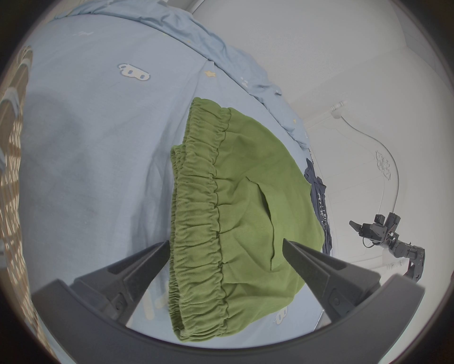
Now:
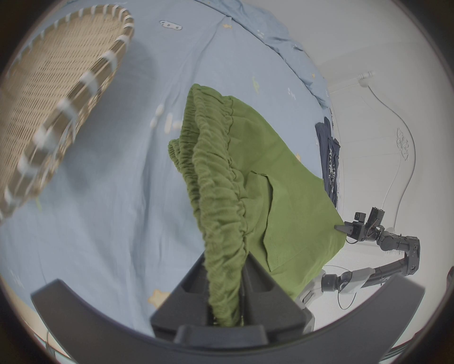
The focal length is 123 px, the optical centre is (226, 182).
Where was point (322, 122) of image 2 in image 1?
[306, 167]
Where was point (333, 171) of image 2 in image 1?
[324, 215]
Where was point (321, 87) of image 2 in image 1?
[301, 130]
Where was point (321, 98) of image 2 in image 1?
[302, 142]
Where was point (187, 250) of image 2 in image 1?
out of view
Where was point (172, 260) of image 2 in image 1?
out of view
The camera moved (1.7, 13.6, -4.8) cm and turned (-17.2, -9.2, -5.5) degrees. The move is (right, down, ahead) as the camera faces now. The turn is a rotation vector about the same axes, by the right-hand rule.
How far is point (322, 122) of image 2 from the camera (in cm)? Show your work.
Match in image 1: (306, 167)
Lens distortion: too large to triangulate
Depth by eye ≈ 54.9 cm
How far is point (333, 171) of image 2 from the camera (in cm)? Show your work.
Match in image 1: (324, 215)
Lens distortion: too large to triangulate
Depth by eye ≈ 56.4 cm
